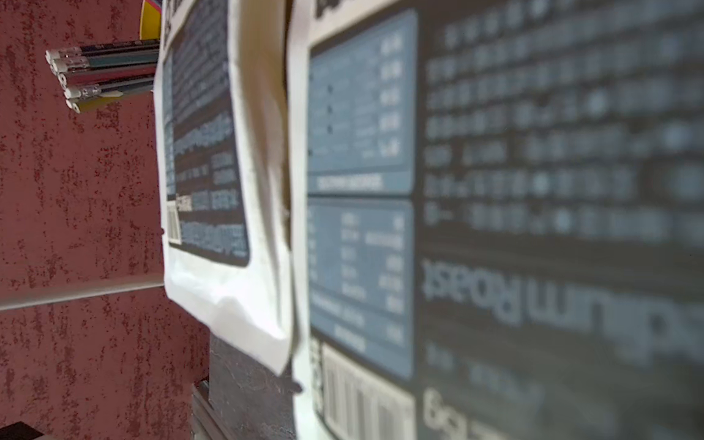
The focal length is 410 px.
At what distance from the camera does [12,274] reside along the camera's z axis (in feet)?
1.838

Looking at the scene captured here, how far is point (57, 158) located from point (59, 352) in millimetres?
235

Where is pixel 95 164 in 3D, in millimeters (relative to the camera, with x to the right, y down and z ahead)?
(-327, -69, 591)

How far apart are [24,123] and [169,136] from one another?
0.507m

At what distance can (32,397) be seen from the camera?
1.935 ft

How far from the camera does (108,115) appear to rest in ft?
1.938

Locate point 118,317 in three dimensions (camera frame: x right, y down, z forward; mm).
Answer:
(-320, 127, 634)

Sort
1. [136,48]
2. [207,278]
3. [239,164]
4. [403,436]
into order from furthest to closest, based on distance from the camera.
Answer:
[136,48] → [207,278] → [239,164] → [403,436]

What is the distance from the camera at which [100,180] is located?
0.596 meters

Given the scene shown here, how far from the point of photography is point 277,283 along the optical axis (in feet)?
0.339

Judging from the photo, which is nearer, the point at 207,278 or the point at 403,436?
the point at 403,436

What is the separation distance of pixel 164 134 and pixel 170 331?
583 mm

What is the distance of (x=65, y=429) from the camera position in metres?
0.617

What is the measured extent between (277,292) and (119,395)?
663 millimetres

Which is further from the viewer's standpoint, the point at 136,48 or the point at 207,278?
the point at 136,48

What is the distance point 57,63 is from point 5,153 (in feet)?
0.973

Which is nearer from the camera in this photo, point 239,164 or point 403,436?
point 403,436

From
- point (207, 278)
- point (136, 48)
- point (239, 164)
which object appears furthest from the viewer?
point (136, 48)

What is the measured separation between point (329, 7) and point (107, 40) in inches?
23.97

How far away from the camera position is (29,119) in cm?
54.6

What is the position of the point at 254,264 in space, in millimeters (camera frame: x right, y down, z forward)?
(-24, 10, 111)

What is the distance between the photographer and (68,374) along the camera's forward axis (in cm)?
60.9

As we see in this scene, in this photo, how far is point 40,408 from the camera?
0.597 m
